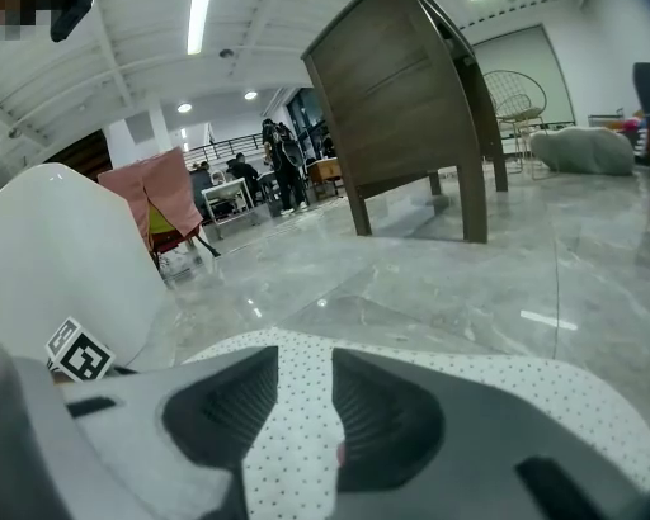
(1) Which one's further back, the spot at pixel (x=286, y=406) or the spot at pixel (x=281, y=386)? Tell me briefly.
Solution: The spot at pixel (x=281, y=386), it's more distant.
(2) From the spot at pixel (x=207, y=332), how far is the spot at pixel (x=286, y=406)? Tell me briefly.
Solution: I get 0.31 m.
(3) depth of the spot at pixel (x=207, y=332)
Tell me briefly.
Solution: Somewhere near 0.40 m.
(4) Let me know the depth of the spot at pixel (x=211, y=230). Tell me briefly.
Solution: About 2.84 m.
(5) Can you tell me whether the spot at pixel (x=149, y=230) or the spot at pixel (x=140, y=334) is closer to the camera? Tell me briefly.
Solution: The spot at pixel (x=140, y=334) is nearer the lens.
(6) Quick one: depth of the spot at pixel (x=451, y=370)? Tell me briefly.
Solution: Approximately 0.18 m.
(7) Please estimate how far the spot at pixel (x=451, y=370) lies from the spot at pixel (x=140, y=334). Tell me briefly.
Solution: About 0.73 m.
